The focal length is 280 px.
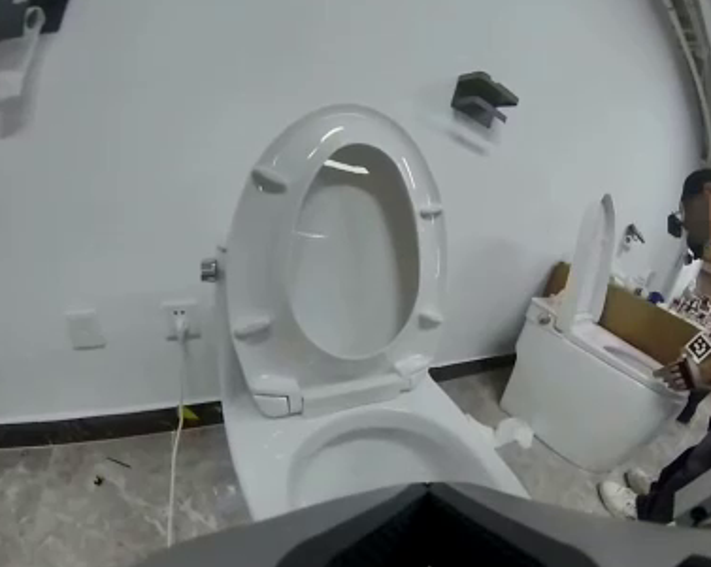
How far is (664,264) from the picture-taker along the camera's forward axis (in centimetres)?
214.8

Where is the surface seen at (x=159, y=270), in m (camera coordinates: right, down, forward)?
(-0.450, -0.045, 0.625)

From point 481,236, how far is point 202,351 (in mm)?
947

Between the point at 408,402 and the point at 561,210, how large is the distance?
1.16 metres

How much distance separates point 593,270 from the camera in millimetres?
910

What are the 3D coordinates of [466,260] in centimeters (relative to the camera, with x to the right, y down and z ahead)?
(39.1, -9.1, 97.4)

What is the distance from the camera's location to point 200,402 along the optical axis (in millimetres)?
751

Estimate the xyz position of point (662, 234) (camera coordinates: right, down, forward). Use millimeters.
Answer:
(2820, -653, 1783)

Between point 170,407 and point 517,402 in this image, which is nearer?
point 170,407

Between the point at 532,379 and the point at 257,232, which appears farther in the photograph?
the point at 532,379

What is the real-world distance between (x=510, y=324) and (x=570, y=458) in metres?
0.68

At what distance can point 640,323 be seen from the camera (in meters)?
0.82

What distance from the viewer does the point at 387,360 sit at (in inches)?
18.03

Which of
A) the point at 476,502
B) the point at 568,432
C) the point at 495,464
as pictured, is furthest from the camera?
the point at 568,432

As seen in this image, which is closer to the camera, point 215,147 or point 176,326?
point 215,147

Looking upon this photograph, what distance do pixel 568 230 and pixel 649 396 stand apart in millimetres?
881

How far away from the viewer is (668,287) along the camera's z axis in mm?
2447

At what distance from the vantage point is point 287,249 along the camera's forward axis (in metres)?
0.37

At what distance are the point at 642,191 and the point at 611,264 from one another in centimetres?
106.9

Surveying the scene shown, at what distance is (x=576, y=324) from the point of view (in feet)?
2.65

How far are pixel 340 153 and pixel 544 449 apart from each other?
1.13 meters

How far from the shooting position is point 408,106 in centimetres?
70.4

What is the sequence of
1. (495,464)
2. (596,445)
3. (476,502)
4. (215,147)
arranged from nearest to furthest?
(476,502), (495,464), (215,147), (596,445)
